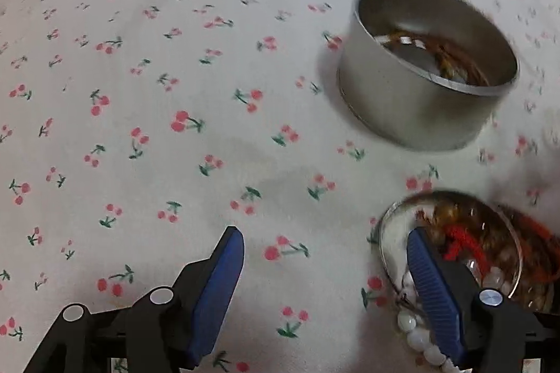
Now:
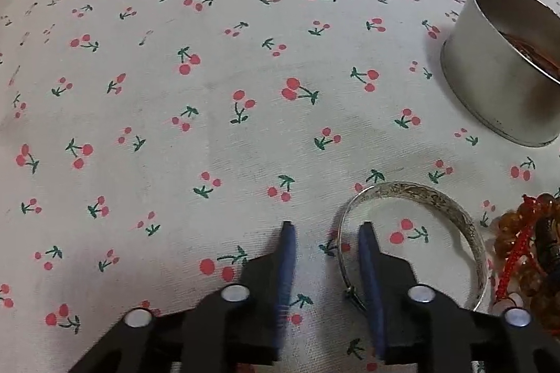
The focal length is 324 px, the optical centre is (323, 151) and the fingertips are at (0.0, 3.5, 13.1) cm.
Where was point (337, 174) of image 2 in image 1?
[218, 196]
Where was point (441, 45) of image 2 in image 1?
[340, 55]
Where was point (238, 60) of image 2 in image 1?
[138, 98]
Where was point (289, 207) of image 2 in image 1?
[175, 228]
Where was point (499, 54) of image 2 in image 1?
[381, 61]
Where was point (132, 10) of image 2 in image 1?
[59, 57]
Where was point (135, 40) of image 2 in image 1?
[59, 87]
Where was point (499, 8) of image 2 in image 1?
[412, 7]
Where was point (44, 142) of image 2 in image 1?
out of view
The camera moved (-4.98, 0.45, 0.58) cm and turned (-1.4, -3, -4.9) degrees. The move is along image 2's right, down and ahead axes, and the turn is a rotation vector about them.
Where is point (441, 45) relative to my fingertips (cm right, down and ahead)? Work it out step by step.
Match in image 1: (340, 55)
Lens distortion: too large to triangulate
Depth: about 19.0 cm
Right of the camera: about 7.6 cm
Down from the camera: about -6.8 cm
From the fingertips = (right, down, depth) - fingertips = (7.6, -6.8, 19.0) - (0.0, 3.5, 13.1) = (7.6, -10.3, 5.9) cm
Would closing now pinch that exact spot? no
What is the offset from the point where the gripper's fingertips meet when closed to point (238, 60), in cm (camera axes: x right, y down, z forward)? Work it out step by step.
Match in image 1: (138, 98)
Lens distortion: too large to triangulate
Depth: about 16.1 cm
Right of the camera: about -4.4 cm
Down from the camera: about -4.7 cm
From the fingertips = (right, down, depth) - fingertips = (-4.4, -4.7, 16.1) - (0.0, 3.5, 13.1) = (-4.4, -8.2, 3.0) cm
Would closing now pinch that exact spot? no
